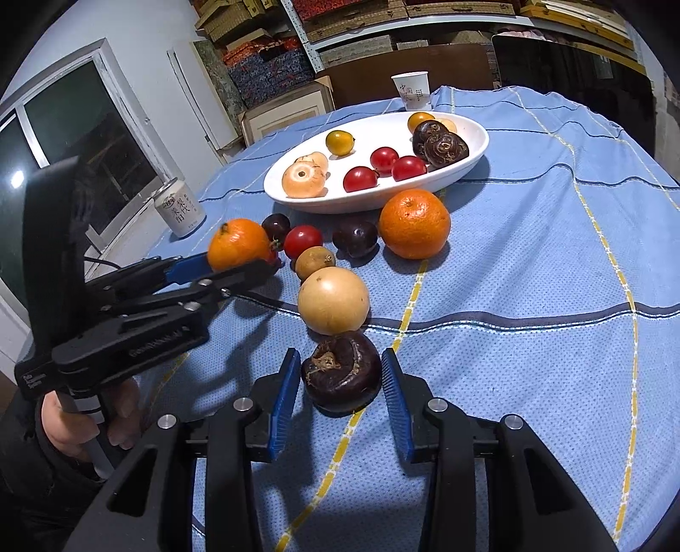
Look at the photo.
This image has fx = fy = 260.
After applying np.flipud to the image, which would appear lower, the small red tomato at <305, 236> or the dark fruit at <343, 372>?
the small red tomato

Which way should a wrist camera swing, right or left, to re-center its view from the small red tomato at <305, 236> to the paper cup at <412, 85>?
right

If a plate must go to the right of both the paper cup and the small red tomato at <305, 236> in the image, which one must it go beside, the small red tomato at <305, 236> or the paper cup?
the paper cup

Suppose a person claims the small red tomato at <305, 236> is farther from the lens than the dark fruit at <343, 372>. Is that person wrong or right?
right

